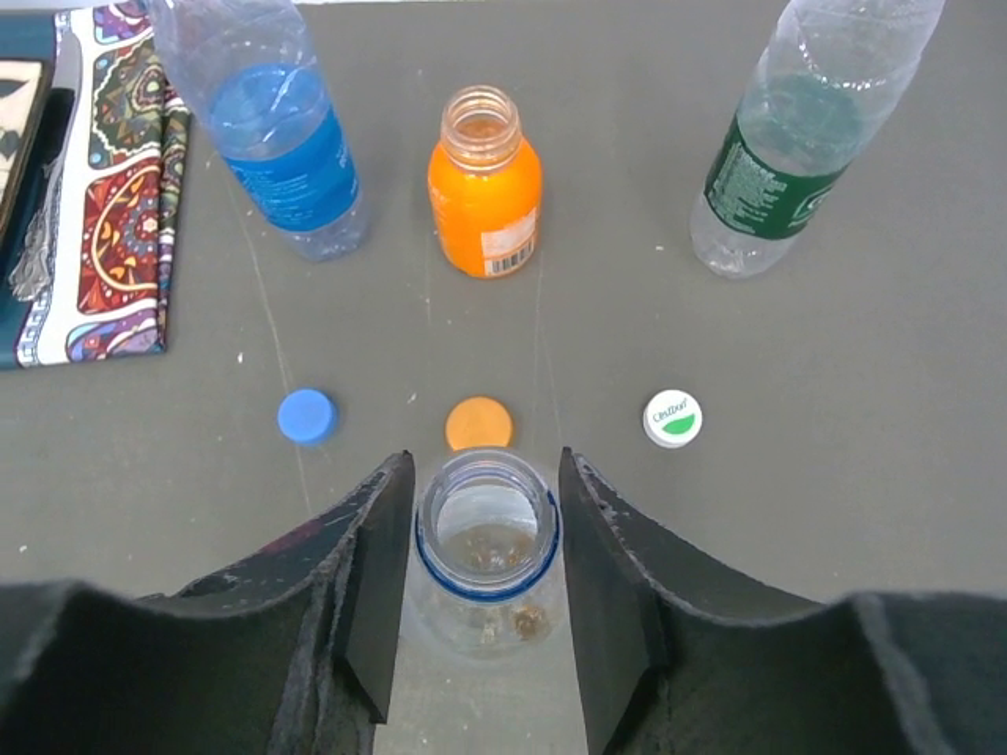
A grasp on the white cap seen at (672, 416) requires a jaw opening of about 3.3 cm.
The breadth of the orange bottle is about 6.1 cm.
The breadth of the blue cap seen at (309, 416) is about 3.6 cm.
